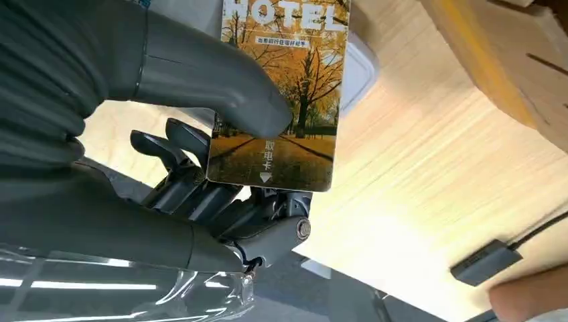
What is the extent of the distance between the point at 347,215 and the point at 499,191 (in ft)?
0.52

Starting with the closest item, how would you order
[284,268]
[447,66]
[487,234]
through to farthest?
[447,66]
[487,234]
[284,268]

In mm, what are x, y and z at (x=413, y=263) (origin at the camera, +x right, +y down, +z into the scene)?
(154, 119, 343)

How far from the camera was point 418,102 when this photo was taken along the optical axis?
0.723 feet

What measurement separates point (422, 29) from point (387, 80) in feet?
0.12

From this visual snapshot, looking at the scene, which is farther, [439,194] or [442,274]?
[442,274]

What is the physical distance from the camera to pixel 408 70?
20.4 cm

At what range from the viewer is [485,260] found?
0.34 metres

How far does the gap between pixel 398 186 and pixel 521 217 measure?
16.8cm

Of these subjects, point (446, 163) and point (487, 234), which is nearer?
point (446, 163)

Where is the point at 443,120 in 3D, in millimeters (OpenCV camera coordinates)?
(129, -35, 233)

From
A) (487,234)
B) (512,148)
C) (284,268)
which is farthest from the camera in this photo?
(284,268)

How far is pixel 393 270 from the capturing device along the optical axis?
0.35 metres

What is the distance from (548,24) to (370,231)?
236mm

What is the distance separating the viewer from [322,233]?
0.28 meters

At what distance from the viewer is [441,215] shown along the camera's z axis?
29.8 cm

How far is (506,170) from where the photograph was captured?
27.2 centimetres

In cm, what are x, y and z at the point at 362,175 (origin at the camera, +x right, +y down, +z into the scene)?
(6.6, 1.0, 24.8)

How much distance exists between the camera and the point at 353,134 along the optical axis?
225 millimetres

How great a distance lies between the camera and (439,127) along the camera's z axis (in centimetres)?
23.6

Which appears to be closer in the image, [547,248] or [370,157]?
[370,157]

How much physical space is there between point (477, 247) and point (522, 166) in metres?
0.12

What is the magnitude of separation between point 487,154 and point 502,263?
0.552 ft
